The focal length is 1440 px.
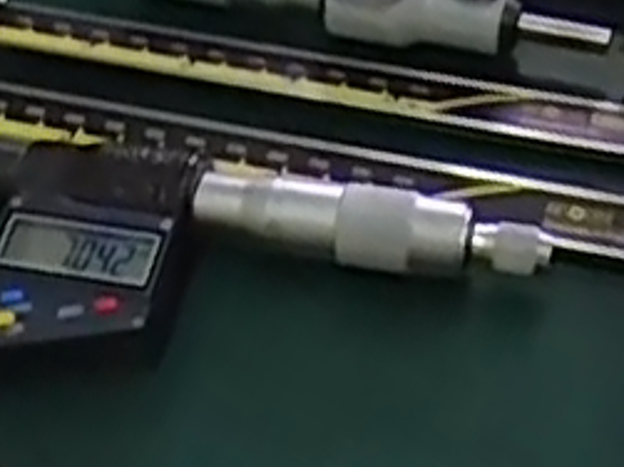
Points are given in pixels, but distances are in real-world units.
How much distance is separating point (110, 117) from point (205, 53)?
0.029 m

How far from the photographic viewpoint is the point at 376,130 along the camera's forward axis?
13.01 inches

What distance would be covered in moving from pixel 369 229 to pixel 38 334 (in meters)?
0.071

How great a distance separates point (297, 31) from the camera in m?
0.349

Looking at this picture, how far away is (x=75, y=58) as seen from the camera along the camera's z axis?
348 millimetres

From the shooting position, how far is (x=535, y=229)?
0.999 feet

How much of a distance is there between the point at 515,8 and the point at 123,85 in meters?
0.095

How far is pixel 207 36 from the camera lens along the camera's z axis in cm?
35.2

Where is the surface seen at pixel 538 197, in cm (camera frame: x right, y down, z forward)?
(5.0, -0.8, 31.9)

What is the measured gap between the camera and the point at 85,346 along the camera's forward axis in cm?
29.7

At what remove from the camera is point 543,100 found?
336 millimetres

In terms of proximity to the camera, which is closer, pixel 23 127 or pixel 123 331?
pixel 123 331

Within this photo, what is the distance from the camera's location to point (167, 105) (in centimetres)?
33.9

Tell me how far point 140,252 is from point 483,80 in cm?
9.3

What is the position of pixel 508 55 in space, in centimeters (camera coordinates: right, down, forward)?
(4.8, -4.3, 34.6)

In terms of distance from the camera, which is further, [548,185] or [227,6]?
[227,6]

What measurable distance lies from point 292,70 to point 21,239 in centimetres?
7.9

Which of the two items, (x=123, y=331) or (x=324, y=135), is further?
(x=324, y=135)

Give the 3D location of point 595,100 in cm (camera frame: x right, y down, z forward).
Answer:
(6.7, -3.1, 33.6)

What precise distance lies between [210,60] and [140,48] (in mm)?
18

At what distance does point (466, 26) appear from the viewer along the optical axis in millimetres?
340
